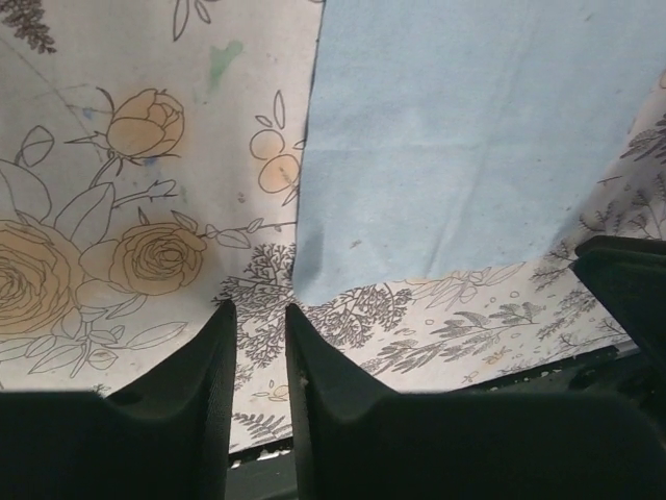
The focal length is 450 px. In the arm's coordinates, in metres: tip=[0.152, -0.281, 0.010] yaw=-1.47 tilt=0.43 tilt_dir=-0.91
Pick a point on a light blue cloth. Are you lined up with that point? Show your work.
Light blue cloth: at (479, 94)
Spot straight below the gripper: (256, 300)
Offset right in the image ≈ 0.073 m
Offset up in the image ≈ 0.062 m
Image right, in the arm's axes = (cos(yaw), sin(yaw)) = (cos(-1.47), sin(-1.47)) = (0.101, -0.995)
Image up, in the arm's axes = (-sin(yaw), cos(yaw)) = (0.995, 0.101)
Move = offset right · image right + offset up · image up = 0.073 · (0.101, -0.995) + 0.062 · (0.995, 0.101) = (0.069, -0.066) m
Target = tip + move = (0.152, -0.281) + (0.069, -0.066) = (0.221, -0.347) m
Distance to move = √(0.069² + (-0.066)²) = 0.095 m
Lined up (within 0.02 m)? 0.095 ≥ 0.02, so no
